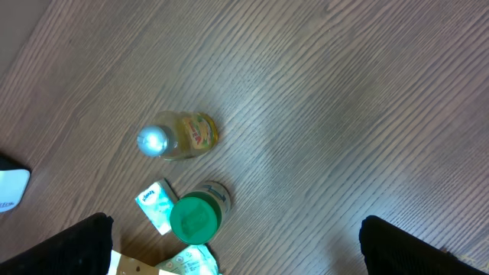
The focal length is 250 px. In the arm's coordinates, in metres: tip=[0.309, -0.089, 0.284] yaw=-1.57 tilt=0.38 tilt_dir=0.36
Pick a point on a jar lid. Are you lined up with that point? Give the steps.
Jar lid: at (194, 222)
Spot straight below the gripper: (269, 145)
Offset right in the image: about -0.093 m
Offset up in the image: about -0.095 m
Image right, in the arm's axes = (cos(yaw), sin(yaw)) = (cos(-1.57), sin(-1.57)) = (0.001, -1.000)
Image up, in the arm's axes = (-sin(yaw), cos(yaw)) = (1.000, 0.001)
Move = offset right * image right + offset up * image up = -0.093 * (0.001, -1.000) + (-0.095) * (1.000, 0.001) = (-0.095, 0.093) m
Goal = tip + move = (0.309, -0.089) + (-0.095, 0.093) = (0.214, 0.004) m
Length of the move = sqrt((-0.095)^2 + 0.093^2) = 0.133 m
Lined up (within 0.02 m)? 0.133 >= 0.02, so no
